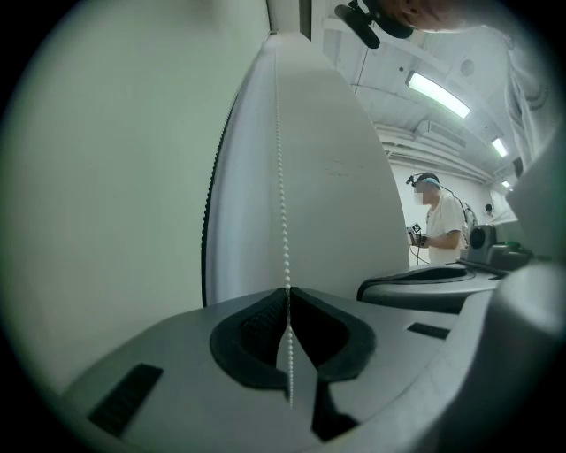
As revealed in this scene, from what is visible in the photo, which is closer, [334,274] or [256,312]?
[256,312]

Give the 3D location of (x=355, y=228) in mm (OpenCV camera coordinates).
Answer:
(72, 3, 125)

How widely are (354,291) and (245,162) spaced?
188 mm

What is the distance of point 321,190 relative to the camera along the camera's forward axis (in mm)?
136

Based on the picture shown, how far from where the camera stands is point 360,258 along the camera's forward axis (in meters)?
0.119

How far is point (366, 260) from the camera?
0.118 m

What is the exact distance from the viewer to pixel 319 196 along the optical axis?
0.135 m

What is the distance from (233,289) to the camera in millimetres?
125

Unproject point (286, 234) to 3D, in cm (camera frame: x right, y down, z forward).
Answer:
(0.3, 0.9, 13.1)

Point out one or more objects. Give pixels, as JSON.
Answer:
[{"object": "bead chain", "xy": [281, 178]}]

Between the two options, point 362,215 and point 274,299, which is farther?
point 362,215

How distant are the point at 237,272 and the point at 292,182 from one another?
0.366ft

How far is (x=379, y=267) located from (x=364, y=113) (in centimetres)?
22.9

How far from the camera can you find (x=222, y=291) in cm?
12.5

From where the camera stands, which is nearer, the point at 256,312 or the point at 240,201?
the point at 256,312

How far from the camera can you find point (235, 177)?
14.9cm

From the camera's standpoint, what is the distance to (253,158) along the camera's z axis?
0.153 m

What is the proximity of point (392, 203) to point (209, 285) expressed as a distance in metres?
0.221
